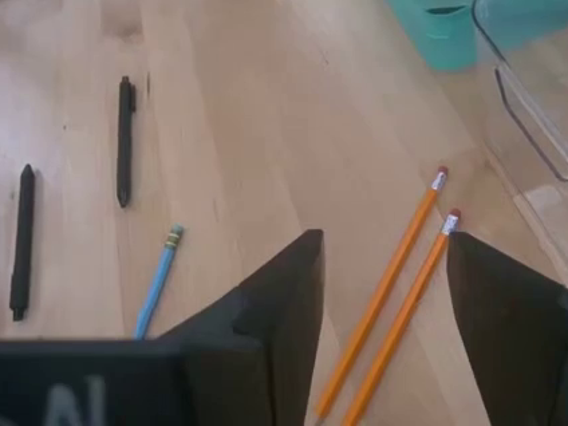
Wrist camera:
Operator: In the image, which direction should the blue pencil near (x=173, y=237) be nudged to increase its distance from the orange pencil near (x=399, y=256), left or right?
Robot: left
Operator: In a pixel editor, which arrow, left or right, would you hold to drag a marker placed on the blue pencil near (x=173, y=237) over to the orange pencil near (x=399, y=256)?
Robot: right
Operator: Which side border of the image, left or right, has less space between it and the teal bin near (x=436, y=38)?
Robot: right
